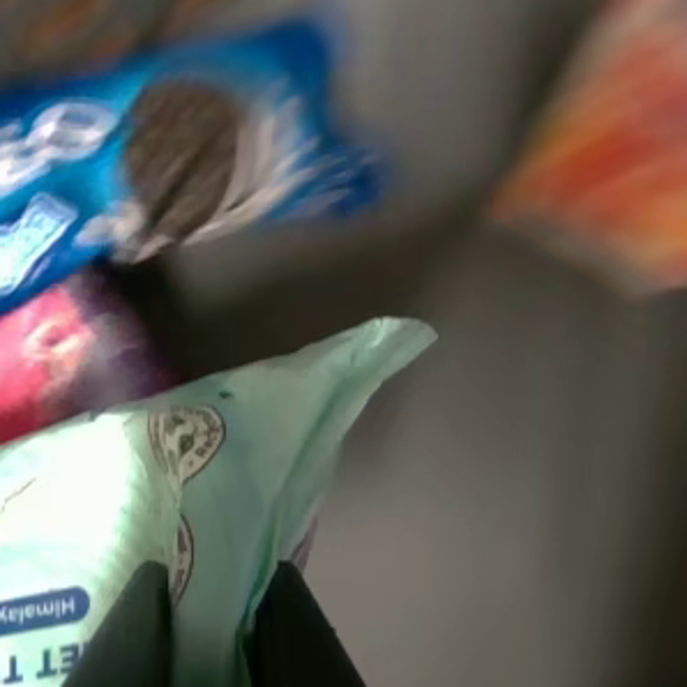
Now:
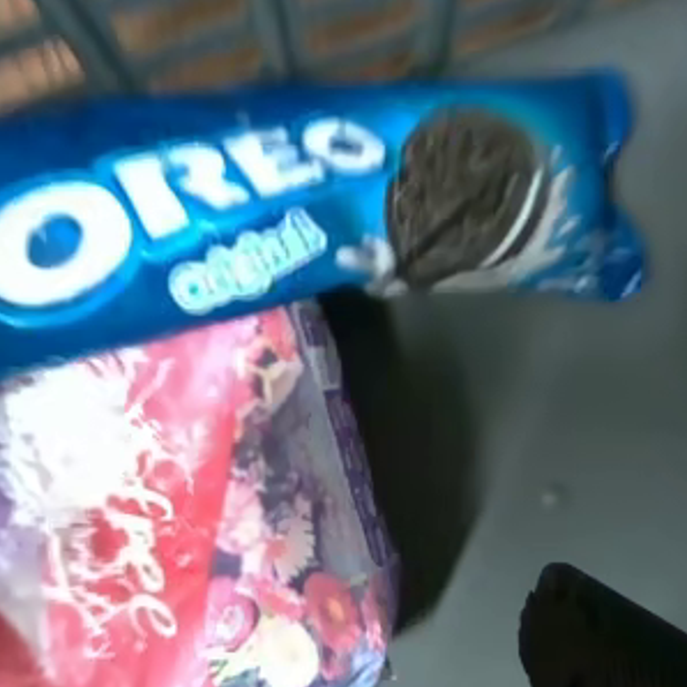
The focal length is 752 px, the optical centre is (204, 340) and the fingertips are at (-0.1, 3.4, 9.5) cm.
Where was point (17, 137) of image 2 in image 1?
out of view
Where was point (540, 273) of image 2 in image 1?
[291, 197]
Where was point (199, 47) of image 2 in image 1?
out of view
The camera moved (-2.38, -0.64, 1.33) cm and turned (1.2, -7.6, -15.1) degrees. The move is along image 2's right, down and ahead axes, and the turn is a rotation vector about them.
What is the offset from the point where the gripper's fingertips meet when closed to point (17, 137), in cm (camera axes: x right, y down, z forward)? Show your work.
Same point in image 1: out of view, so can't triangulate
Depth ≈ 14.9 cm
Right of the camera = (x - centre x) × depth / focal length = (17 - 204) × 14.9 / 752 = -3.7 cm
Down from the camera = (y - centre y) × depth / focal length = (137 - 340) × 14.9 / 752 = -4.0 cm
From the fingertips = (right, down, depth) - fingertips = (-3.7, -4.0, 14.9) - (-0.1, 3.4, 9.5) = (-3.6, -7.4, 5.4) cm
Between the fingers? no
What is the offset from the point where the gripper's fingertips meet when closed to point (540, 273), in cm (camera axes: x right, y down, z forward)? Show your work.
Same point in image 1: (291, 197)
Lens distortion: small
Without the rotation = (291, 197) rotated by (-1.2, 7.6, 15.1) degrees = (426, 251)
Disparity in x = 426 - 540 = -114 px
Pixels from centre = 426 - 204 = 222 px
Depth = (focal length × move right - pixels from centre × move ahead) / disparity = (752 × (-2.38) - 222 × 1.33) / (-114) = (-1789.76 - 295.26) / (-114) = -2085.02 / (-114) = 18.3 cm
Right of the camera = (x - centre x) × depth / focal length = (540 - 204) × 18.3 / 752 = 8.2 cm
Down from the camera = (y - centre y) × depth / focal length = (273 - 340) × 18.3 / 752 = -1.6 cm
From the fingertips = (right, down, depth) - fingertips = (8.2, -1.6, 18.3) - (-0.1, 3.4, 9.5) = (8.3, -5.0, 8.8) cm
Between the fingers? no
